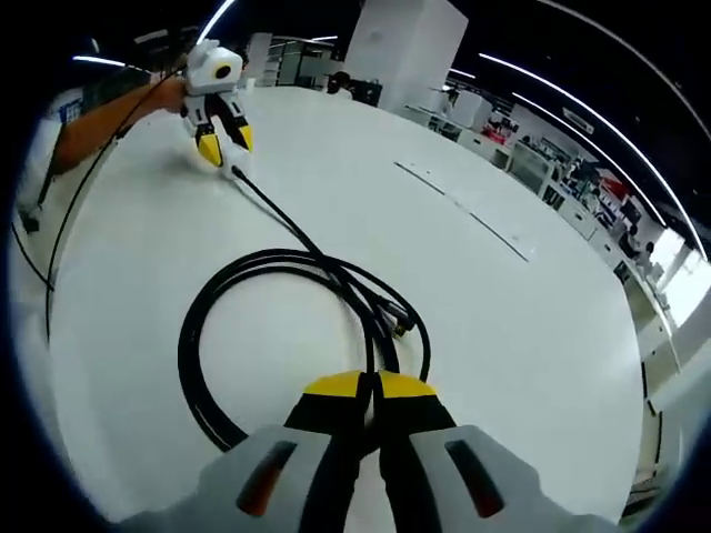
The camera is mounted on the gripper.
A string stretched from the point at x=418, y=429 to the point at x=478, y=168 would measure 74.4 cm.
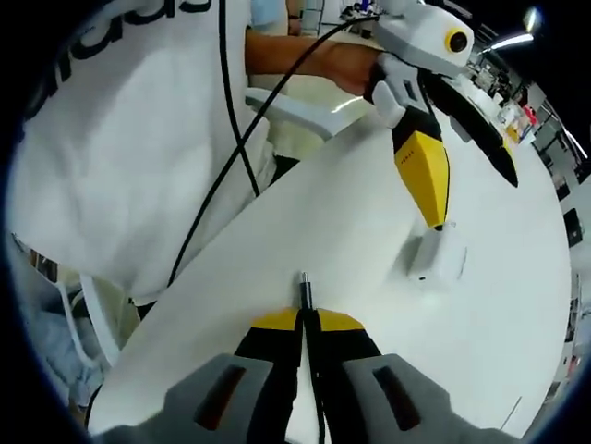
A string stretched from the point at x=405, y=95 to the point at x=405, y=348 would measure 18.8 cm.
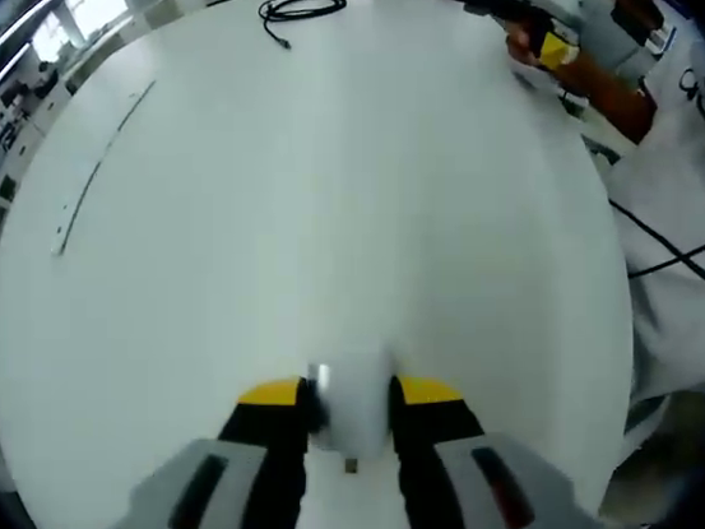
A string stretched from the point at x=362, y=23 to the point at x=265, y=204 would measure 32.7 cm.
